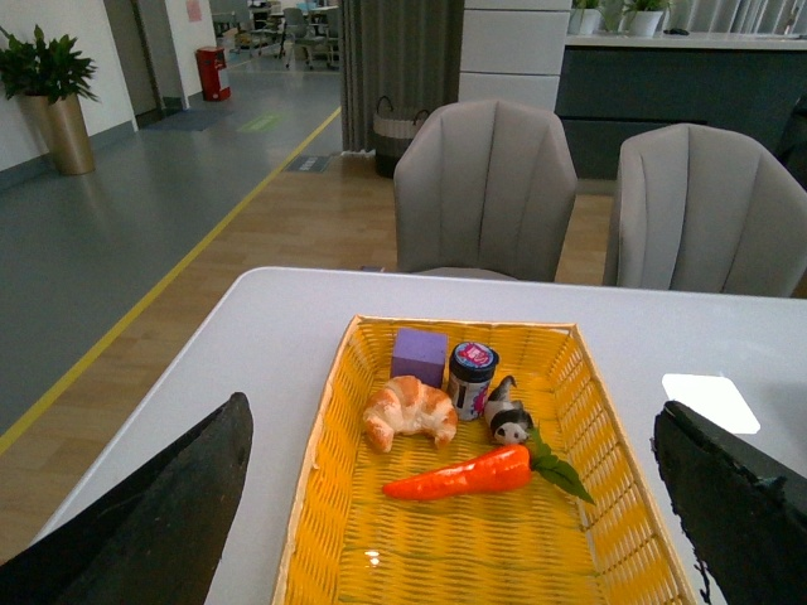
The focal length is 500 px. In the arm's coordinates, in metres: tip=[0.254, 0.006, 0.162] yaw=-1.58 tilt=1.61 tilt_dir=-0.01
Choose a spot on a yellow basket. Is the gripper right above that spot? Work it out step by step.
Yellow basket: at (314, 504)
Where the gripper would land: below the image
Error right in the image ~ -0.072 m
Error up in the image ~ 0.203 m
Image right, in the arm's axes = (cos(yaw), sin(yaw)) = (cos(-1.58), sin(-1.58)) = (-0.009, -1.000)
Image up, in the arm's axes = (-sin(yaw), cos(yaw)) = (1.000, -0.009)
Move = error right * image right + error up * image up = -0.072 * (-0.009, -1.000) + 0.203 * (1.000, -0.009) = (0.204, 0.070) m
Goal = tip + move = (0.254, 0.006) + (0.204, 0.070) = (0.458, 0.076) m
Distance to move = sqrt(0.204**2 + 0.070**2) = 0.216 m
Lined up (within 0.02 m)? 0.216 >= 0.02, so no
